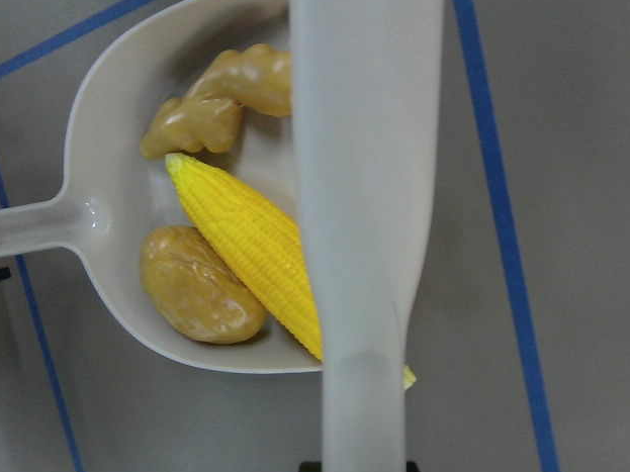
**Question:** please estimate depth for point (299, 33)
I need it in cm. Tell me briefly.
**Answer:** The depth is 11.9 cm.

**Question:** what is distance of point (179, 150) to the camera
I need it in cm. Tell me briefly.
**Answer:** Looks like 31.2 cm.

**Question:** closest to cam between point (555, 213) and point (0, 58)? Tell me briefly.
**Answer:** Going with point (555, 213).

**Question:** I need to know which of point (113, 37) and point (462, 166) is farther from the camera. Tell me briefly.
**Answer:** The farther one is point (113, 37).

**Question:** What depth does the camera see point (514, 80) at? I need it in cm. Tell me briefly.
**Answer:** Maybe 24.7 cm.

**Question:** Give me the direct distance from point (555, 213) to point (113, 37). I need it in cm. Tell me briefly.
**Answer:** 31.8 cm or so.

